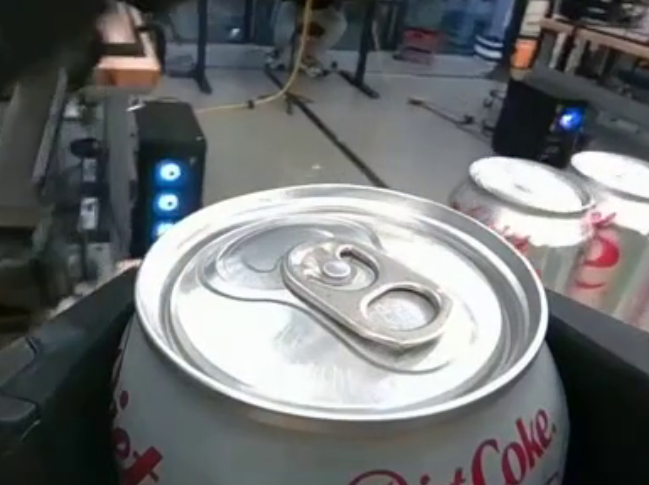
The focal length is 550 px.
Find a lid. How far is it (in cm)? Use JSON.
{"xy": [343, 303], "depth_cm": 7.1}
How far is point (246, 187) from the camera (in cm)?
264.2
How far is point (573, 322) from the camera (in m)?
0.08
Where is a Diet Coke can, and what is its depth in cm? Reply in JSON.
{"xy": [339, 384], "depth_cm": 6.3}
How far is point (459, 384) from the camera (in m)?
0.07
